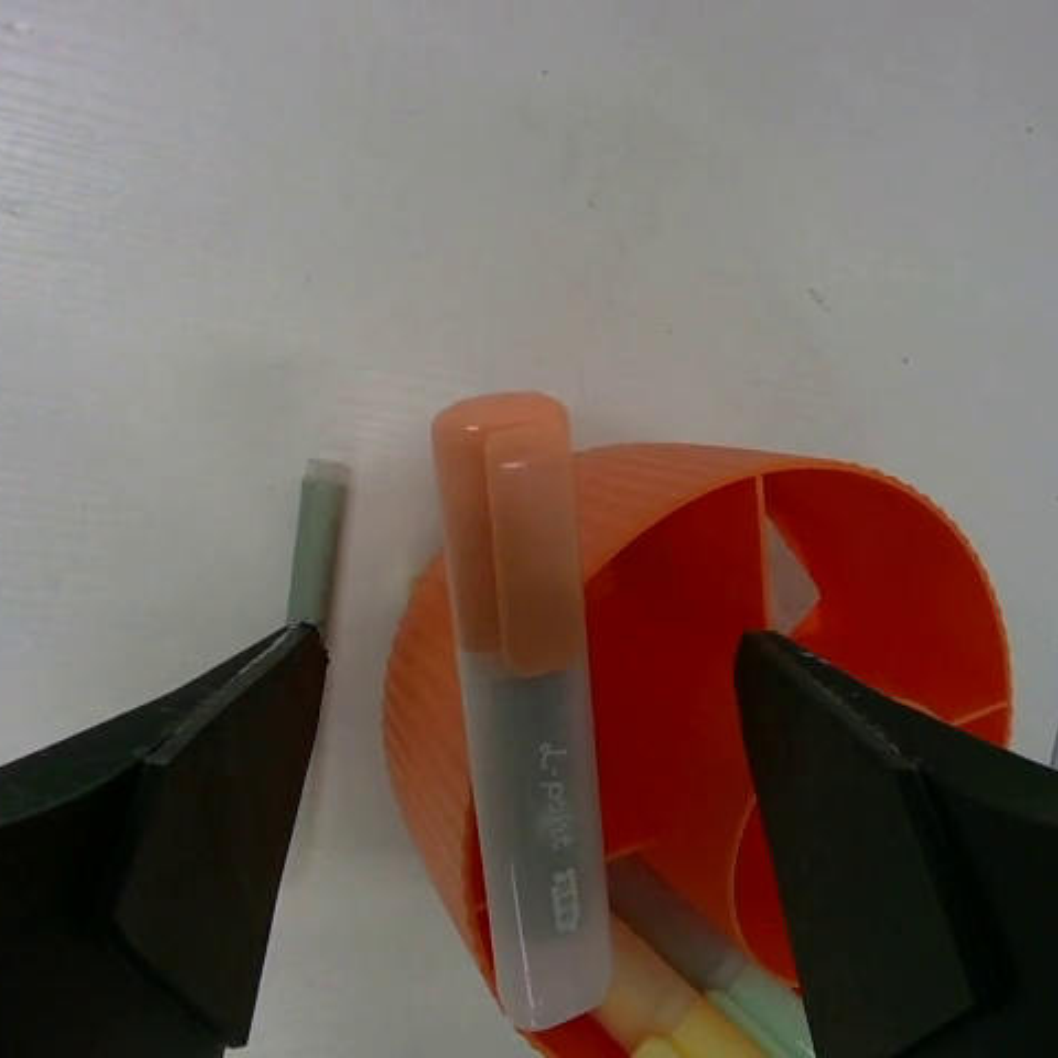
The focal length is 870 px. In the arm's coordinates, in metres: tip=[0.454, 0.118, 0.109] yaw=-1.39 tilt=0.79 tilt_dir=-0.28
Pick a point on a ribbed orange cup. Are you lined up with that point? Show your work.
Ribbed orange cup: at (907, 618)
Spot straight below the gripper: (523, 646)
Gap right in the image ≈ 0.129 m
Gap up in the image ≈ -0.019 m, ignoring height (the point only appears above the landing spot because of the viewpoint)
Image right, in the arm's axes = (cos(yaw), sin(yaw)) = (cos(-1.39), sin(-1.39)) = (0.180, -0.984)
Image up, in the arm's axes = (-sin(yaw), cos(yaw)) = (0.984, 0.180)
Move = gap right * image right + gap up * image up = 0.129 * (0.180, -0.984) + (-0.019) * (0.984, 0.180) = (0.005, -0.130) m
New position = tip + move = (0.454, 0.118) + (0.005, -0.130) = (0.459, -0.012) m
Length of the move = sqrt(0.005^2 + (-0.130)^2) = 0.130 m
Lined up (within 0.02 m)? 0.130 >= 0.02, so no
